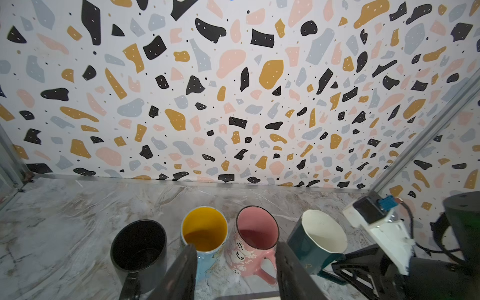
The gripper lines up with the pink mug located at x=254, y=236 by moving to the right.
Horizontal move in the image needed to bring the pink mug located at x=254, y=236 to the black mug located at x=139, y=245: left.
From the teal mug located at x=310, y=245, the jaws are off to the left as seen in the photo.
